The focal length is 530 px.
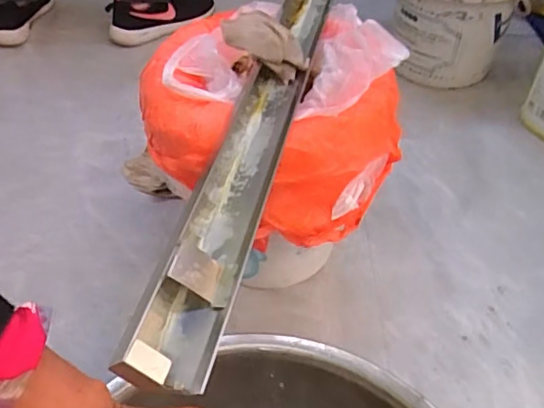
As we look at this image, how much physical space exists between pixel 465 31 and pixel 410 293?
18.07 inches

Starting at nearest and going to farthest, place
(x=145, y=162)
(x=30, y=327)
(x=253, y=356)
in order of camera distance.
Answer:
(x=30, y=327) < (x=253, y=356) < (x=145, y=162)

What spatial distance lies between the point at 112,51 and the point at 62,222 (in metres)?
0.456

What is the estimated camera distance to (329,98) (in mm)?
505

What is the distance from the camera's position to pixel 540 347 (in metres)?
0.632

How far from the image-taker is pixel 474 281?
0.685m

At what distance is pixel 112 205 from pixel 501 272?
0.529m

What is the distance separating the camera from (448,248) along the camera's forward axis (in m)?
0.718

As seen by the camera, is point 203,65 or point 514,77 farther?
point 514,77

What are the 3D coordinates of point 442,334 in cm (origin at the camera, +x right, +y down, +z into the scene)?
(19.7, 15.1, 63.9)

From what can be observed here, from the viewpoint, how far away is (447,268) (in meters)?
0.700

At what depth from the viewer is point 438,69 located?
0.943 meters

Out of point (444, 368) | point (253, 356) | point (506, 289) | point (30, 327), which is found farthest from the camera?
point (506, 289)

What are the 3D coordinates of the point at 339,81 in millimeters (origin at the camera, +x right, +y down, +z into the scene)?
(63, -116, 511)

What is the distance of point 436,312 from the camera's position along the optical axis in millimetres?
657

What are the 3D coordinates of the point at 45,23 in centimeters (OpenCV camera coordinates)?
(-49.7, -39.6, 112.1)

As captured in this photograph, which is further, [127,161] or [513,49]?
[513,49]

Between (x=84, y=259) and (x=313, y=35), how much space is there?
16.25 inches

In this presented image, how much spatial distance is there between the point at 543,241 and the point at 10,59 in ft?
3.305

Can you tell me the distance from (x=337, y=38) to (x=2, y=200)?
54.8 cm

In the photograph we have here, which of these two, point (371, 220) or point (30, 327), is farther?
point (371, 220)

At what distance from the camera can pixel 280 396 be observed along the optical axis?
506mm

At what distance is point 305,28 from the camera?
592 mm
